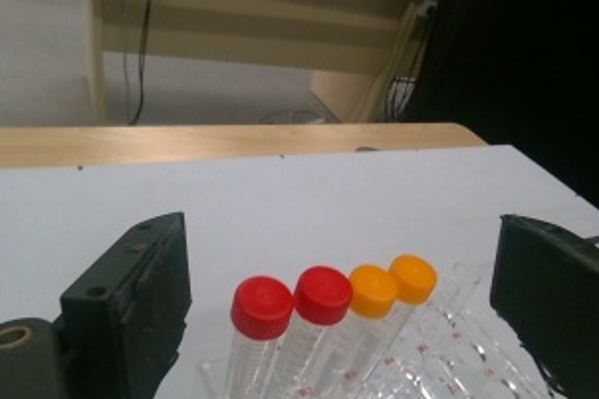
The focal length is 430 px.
Should a gripper that must stay clear of the orange cap at [371, 280] avoid moving right from the red cap at [264, 302], as seen by the camera? Answer in JSON. -> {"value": "yes"}
Setting something down next to the orange cap at [371, 280] but not between the red cap at [264, 302] and the orange cap at [371, 280], which side of the orange cap at [371, 280] should it go, left or right? Answer in JSON. -> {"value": "right"}
